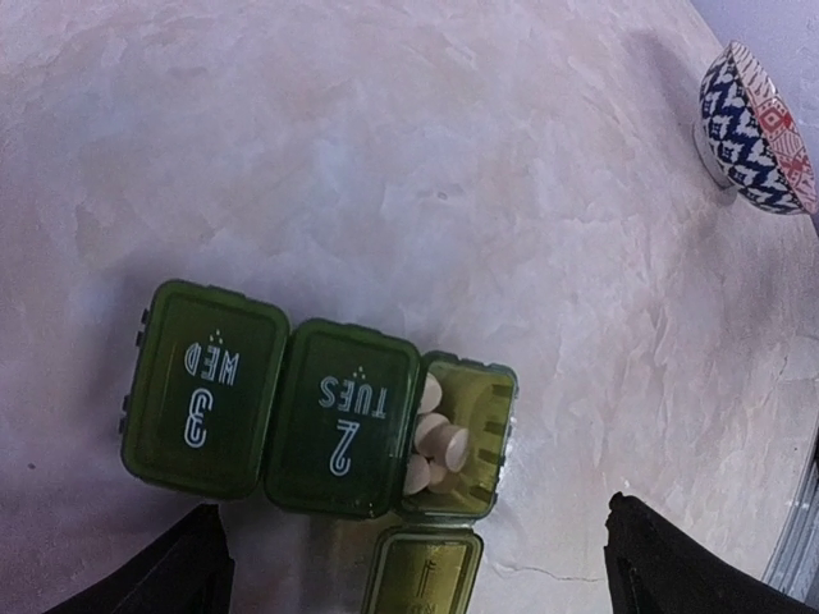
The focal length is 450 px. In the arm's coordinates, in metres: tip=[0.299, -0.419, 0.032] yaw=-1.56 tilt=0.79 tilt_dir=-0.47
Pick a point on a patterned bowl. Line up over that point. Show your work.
Patterned bowl: at (751, 150)
Going straight down, the gripper lands at: (407, 526)
Gap right in the image ≈ 0.188 m
Gap up in the image ≈ 0.145 m
Image right, in the arm's axes = (cos(yaw), sin(yaw)) = (cos(-1.56), sin(-1.56)) = (0.011, -1.000)
Image up, in the arm's axes = (-sin(yaw), cos(yaw)) = (1.000, 0.011)
Move = gap right × image right + gap up × image up = 0.188 × (0.011, -1.000) + 0.145 × (1.000, 0.011) = (0.147, -0.186) m
Goal = tip + move = (0.299, -0.419) + (0.147, -0.186) = (0.446, -0.605) m
Length of the move = √(0.147² + (-0.186)²) = 0.237 m
Lined up before moving (within 0.02 m)? 0.237 ≥ 0.02, so no
